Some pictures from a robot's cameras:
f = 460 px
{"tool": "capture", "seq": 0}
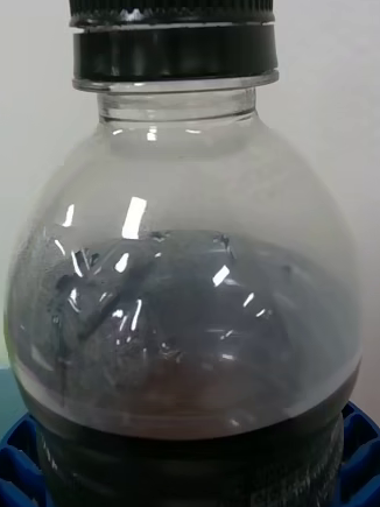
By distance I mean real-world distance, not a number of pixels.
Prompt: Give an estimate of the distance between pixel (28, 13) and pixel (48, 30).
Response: 0.5 inches

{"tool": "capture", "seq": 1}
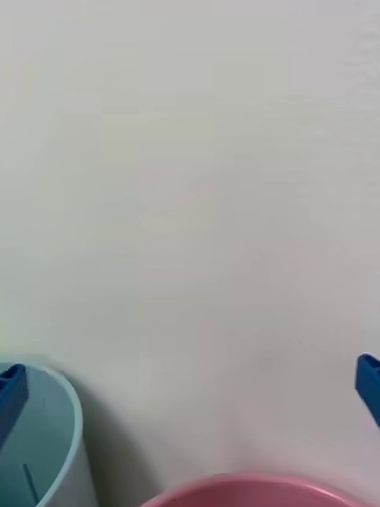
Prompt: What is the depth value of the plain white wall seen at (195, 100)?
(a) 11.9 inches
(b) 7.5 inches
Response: b

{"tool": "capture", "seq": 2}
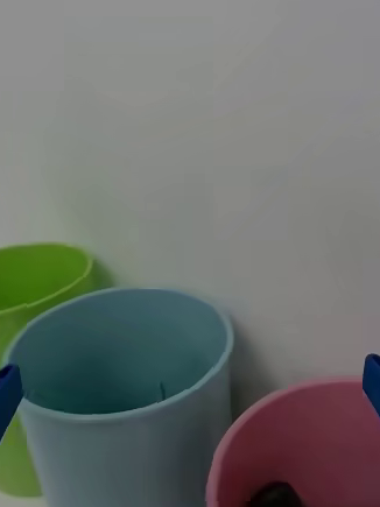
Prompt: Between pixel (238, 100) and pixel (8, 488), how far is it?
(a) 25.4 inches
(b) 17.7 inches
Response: b

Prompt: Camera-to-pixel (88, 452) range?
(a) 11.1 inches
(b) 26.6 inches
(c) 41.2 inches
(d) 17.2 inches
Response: a

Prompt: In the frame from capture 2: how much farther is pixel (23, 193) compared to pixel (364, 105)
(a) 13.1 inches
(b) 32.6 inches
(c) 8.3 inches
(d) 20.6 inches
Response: a

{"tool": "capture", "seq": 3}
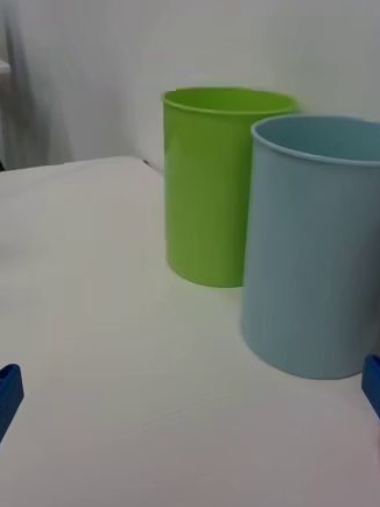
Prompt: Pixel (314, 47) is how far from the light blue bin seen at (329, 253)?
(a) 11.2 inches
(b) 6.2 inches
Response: a

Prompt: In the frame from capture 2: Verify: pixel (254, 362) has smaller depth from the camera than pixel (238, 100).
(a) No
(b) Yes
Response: a

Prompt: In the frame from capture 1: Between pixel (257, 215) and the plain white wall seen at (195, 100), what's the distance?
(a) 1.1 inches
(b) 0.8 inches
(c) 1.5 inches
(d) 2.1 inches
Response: d

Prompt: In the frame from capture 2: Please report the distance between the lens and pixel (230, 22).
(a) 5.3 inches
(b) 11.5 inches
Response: b

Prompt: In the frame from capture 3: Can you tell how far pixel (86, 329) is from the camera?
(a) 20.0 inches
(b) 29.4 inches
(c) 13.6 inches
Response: a

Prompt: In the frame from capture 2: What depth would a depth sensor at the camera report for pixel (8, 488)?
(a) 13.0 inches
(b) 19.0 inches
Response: b

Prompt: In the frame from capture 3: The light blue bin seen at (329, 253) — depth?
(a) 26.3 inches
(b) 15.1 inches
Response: b

